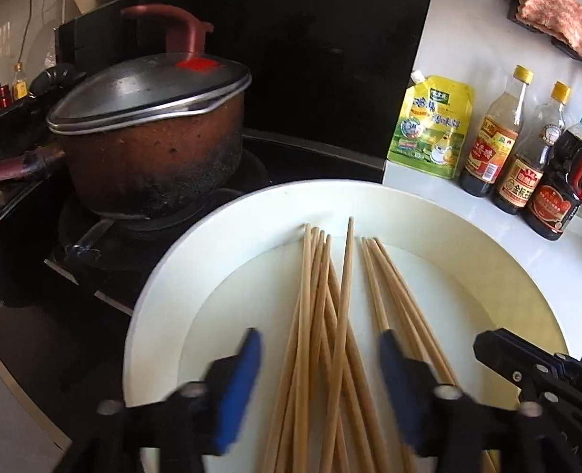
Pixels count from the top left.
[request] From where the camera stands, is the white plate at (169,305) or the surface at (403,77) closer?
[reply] white plate at (169,305)
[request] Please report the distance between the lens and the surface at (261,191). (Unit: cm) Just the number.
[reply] 21.8
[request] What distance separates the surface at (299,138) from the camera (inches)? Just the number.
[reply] 18.5
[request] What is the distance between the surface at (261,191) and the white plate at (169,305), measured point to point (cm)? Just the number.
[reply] 10.6
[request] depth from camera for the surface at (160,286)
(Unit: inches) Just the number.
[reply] 6.1
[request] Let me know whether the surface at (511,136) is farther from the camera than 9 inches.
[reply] yes
